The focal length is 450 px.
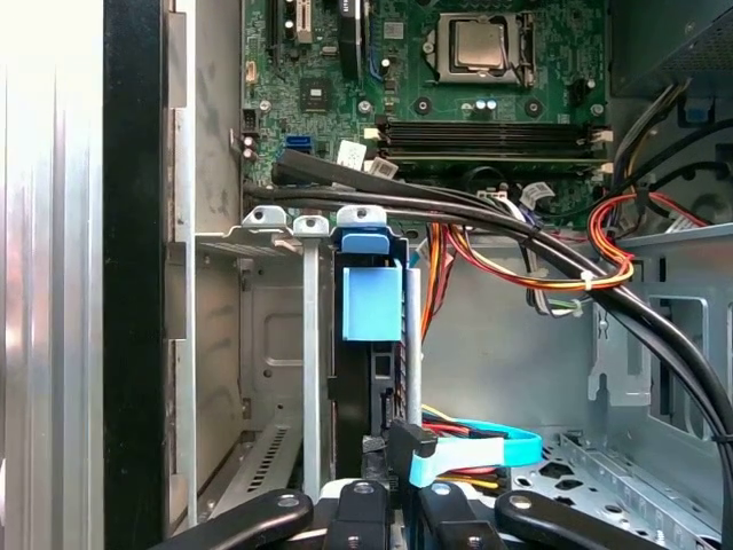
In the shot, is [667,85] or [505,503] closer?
[505,503]

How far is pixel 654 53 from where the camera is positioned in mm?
269

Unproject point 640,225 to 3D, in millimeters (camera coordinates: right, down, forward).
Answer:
(177, -36, 291)

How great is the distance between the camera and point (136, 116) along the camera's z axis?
14.0 centimetres

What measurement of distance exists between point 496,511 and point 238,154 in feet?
0.846

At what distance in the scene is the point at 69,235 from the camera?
313 mm

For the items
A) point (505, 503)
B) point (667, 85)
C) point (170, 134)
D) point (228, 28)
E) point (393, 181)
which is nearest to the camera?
point (505, 503)

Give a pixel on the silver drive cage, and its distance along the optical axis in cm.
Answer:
[312, 344], 16.2 cm

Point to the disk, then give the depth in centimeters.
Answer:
(373, 300), 15.9 centimeters

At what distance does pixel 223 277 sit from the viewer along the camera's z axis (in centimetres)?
27.1

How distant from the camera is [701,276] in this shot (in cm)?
22.1

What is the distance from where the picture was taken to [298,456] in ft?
0.811

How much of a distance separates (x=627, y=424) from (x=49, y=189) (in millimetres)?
416

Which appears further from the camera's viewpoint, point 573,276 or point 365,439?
point 573,276

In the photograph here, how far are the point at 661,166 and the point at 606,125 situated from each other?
5.1 centimetres

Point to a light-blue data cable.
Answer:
(481,442)

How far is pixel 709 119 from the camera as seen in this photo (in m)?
0.315

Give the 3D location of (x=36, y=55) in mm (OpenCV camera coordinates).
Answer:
(-231, -157, 313)

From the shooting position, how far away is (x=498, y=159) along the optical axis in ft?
0.866

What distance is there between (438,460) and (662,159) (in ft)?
0.888
